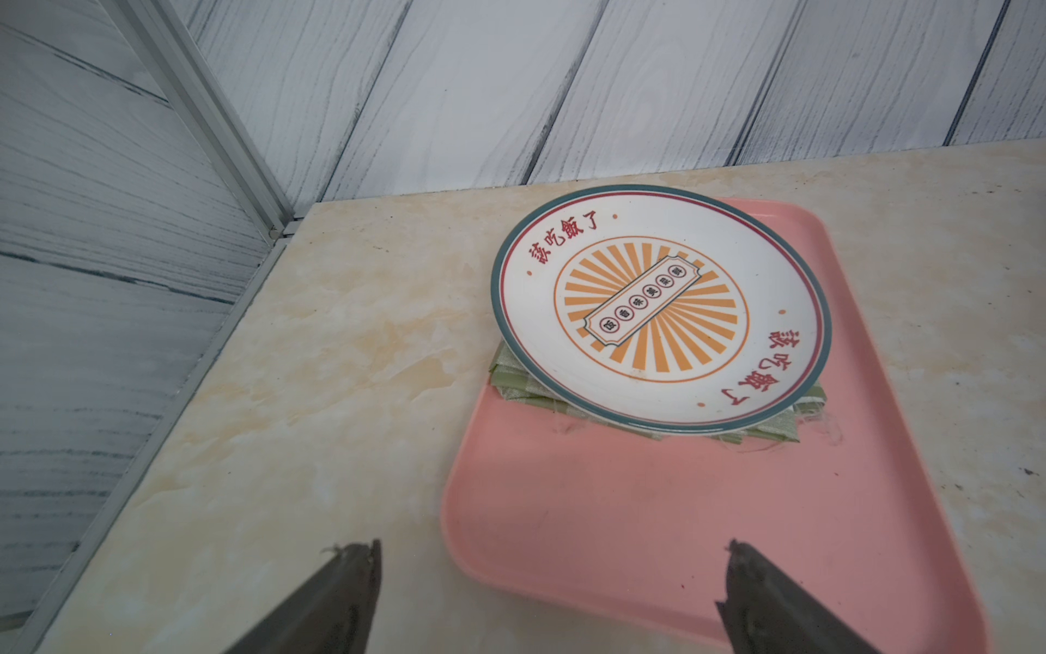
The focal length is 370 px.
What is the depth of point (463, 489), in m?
0.18
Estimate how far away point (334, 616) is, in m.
0.08
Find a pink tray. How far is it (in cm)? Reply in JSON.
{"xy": [623, 538], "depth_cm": 16.8}
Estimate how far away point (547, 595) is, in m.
0.15
